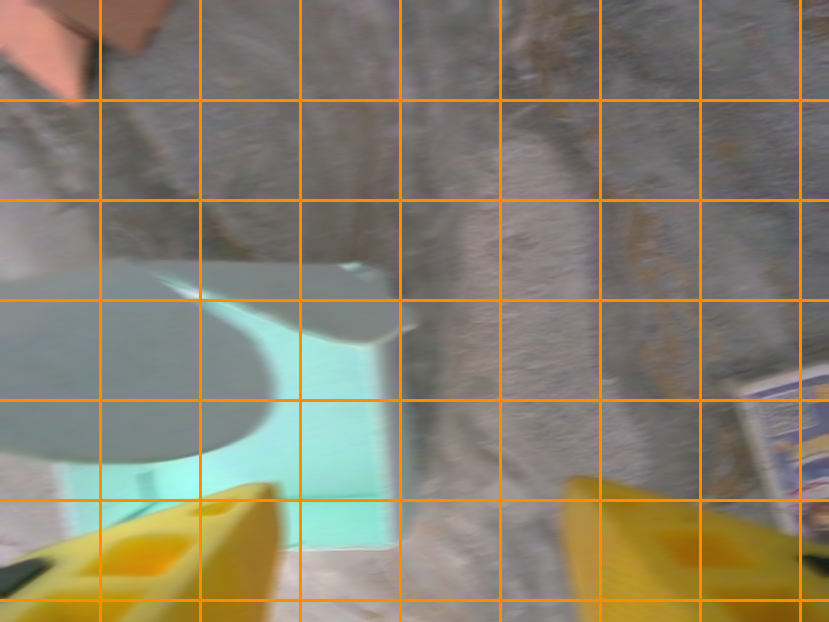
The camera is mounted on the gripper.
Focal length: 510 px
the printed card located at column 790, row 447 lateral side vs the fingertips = right
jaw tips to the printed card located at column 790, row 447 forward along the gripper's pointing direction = 6.6 centimeters
